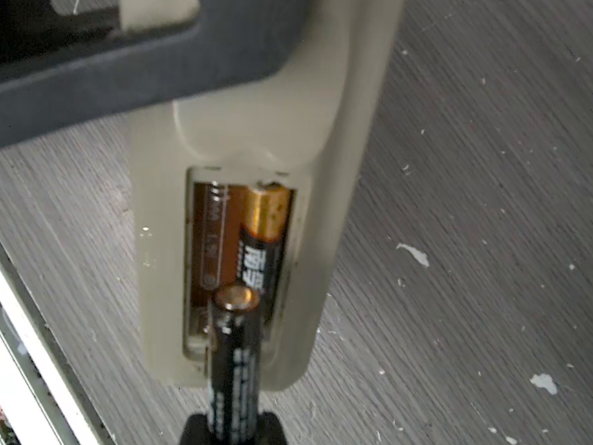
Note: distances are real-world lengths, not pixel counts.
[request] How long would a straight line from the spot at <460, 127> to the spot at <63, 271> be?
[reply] around 21.0 cm
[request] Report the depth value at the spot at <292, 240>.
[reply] around 9.4 cm
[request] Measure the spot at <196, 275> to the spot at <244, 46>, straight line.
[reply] around 5.7 cm
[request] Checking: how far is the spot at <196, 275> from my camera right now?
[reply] around 10.3 cm
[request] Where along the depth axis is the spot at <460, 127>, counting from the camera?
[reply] around 21.1 cm
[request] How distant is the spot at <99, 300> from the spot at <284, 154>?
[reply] around 18.0 cm
